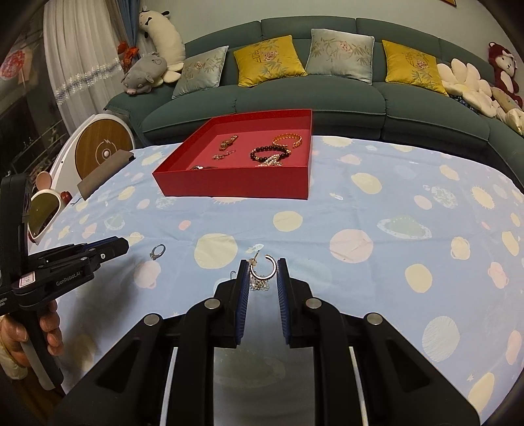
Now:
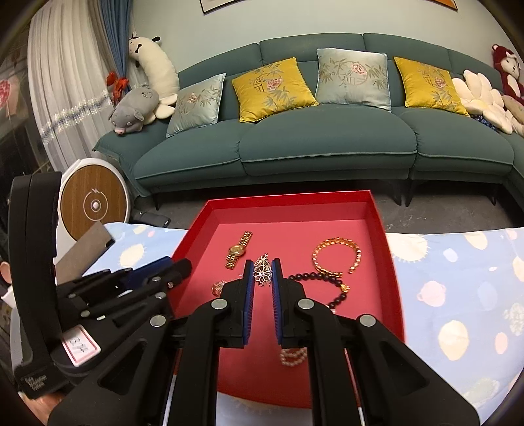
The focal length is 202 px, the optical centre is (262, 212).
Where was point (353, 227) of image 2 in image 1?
[302, 132]
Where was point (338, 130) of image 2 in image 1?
[317, 93]
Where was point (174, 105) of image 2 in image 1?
[180, 71]
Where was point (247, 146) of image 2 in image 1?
[242, 103]
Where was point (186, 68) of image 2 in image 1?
[192, 40]
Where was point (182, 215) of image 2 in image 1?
hidden
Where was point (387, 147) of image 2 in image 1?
[358, 108]
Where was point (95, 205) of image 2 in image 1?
[106, 153]
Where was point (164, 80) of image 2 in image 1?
[171, 49]
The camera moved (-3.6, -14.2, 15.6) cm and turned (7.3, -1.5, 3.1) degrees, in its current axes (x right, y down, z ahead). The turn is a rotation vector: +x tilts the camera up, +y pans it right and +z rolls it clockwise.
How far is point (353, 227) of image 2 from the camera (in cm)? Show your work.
Match in image 1: (302, 132)
Lens distortion: too large to triangulate
Depth by eye: about 25.2 cm
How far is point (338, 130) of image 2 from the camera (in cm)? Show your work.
Match in image 1: (317, 93)
Lens distortion: too large to triangulate
Depth by eye: about 64.2 cm
